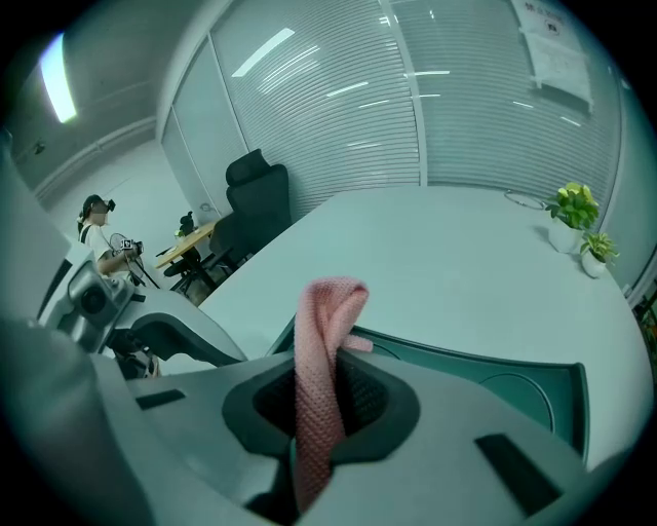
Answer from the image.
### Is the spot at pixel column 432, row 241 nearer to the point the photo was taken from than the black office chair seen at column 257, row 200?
yes

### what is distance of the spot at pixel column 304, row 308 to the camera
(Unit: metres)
0.089 m

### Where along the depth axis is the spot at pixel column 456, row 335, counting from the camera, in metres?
0.134 m

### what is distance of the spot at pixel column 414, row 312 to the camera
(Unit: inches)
6.8 in

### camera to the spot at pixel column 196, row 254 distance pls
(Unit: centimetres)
162.4 cm

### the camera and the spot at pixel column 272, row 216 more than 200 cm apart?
no

